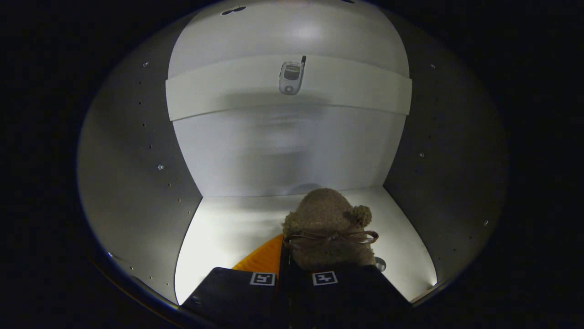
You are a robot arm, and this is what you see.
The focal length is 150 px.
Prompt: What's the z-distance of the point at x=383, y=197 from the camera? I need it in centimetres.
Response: 21

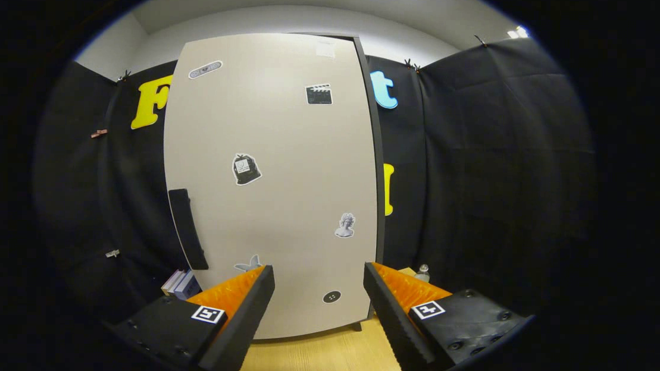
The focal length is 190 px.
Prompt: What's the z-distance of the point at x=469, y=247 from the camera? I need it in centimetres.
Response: 75

